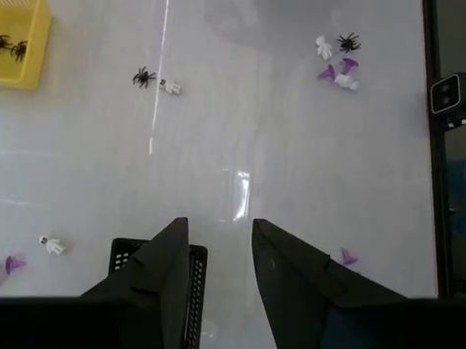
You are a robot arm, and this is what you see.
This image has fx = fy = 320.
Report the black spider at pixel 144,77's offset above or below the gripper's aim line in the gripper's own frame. 1.5 inches up in the wrist view.
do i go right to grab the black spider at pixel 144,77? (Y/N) N
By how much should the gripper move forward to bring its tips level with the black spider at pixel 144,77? Approximately 15.0 inches.
